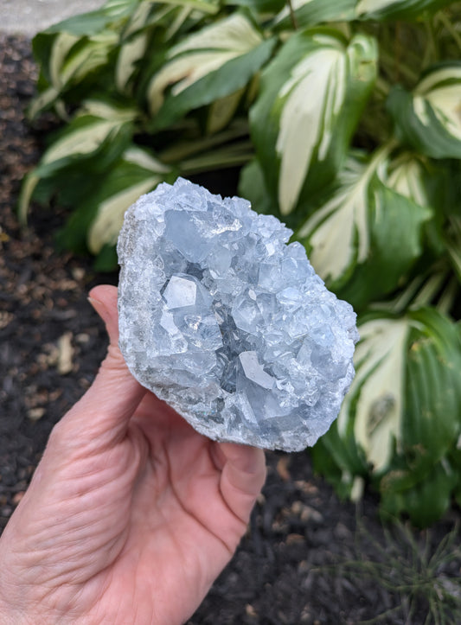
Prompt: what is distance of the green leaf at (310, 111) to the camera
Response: 26.8 inches

